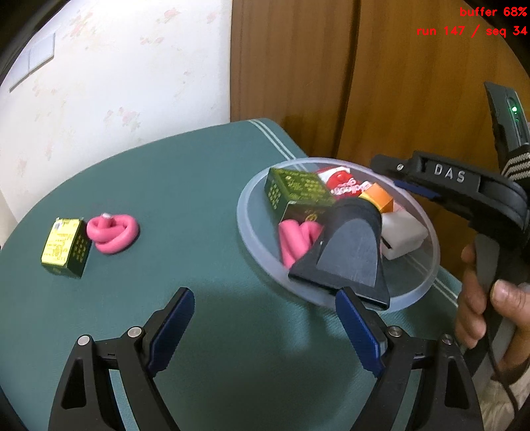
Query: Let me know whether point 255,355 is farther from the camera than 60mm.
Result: Yes.
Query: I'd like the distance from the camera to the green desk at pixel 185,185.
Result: Its depth is about 248mm.
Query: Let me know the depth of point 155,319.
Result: 74mm, roughly.
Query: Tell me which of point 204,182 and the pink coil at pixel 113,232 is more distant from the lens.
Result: I'd go with point 204,182.
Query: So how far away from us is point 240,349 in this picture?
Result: Approximately 140mm.
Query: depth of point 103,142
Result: 385mm from the camera.
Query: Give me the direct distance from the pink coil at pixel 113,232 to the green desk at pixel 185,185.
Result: Estimated: 112mm.
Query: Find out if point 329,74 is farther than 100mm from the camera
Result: Yes.
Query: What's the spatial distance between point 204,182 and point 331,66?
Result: 265mm
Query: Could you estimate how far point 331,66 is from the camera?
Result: I'd estimate 227mm.
